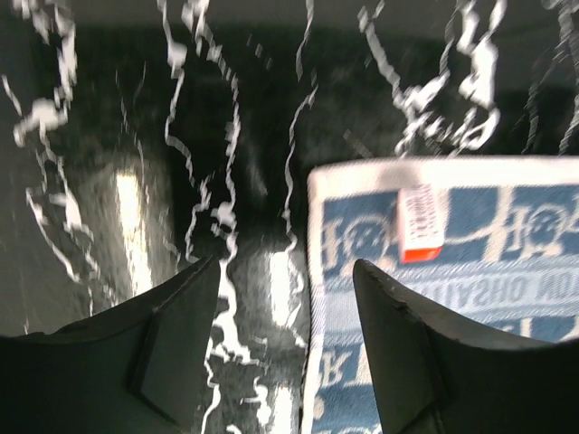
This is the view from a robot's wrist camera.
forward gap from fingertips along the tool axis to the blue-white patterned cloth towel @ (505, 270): 3.0 cm
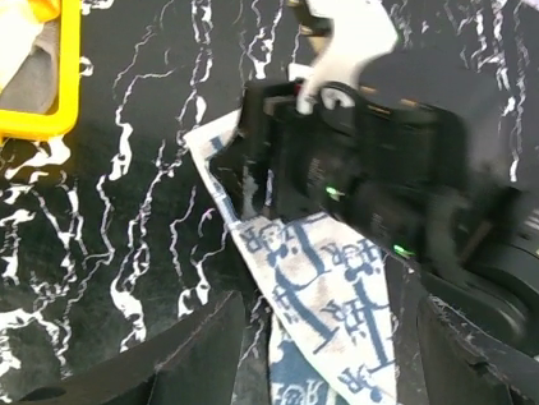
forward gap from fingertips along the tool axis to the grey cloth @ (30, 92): 25.4 cm
